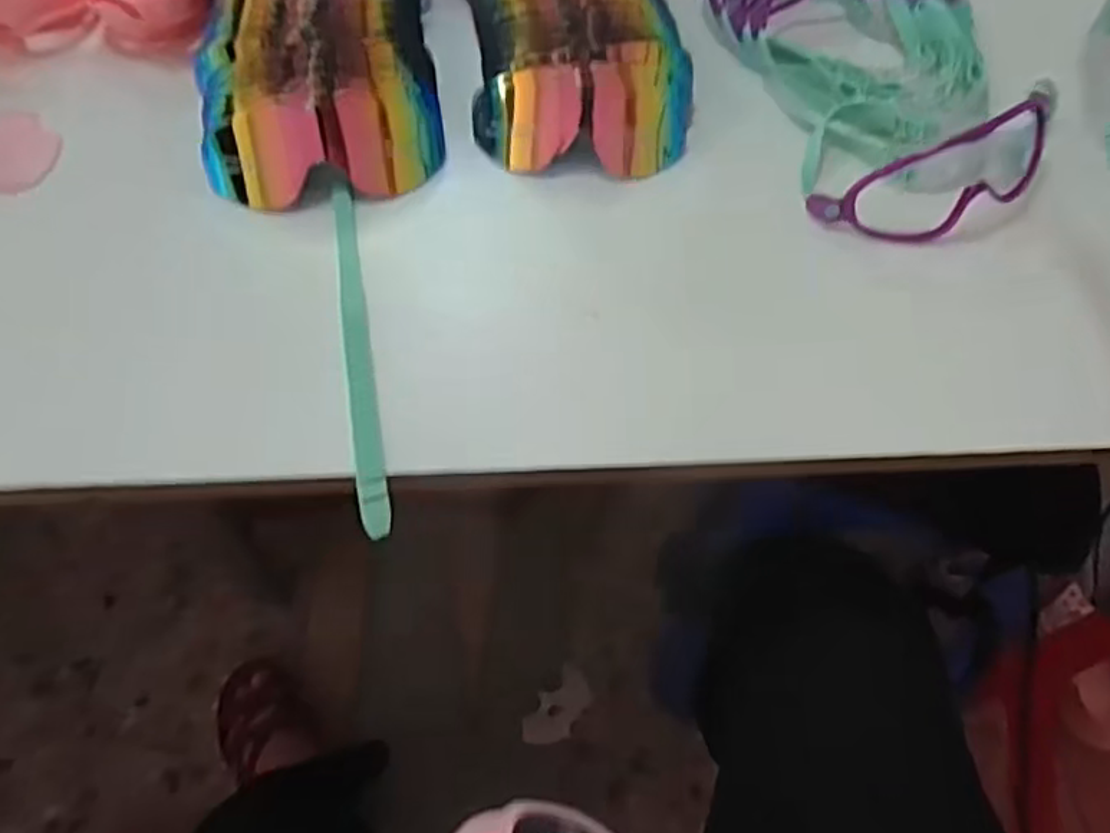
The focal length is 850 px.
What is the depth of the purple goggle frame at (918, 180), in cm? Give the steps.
Endpoints: (811, 218), (1056, 100)
Actual span ≈ 15.7 cm
Apparent span = √((1056 - 811)² + (218 - 100)²) = 272 px
Distance from the camera = focal length × actual span / apparent span = 850 × 15.7 / 272 = 49.1 cm
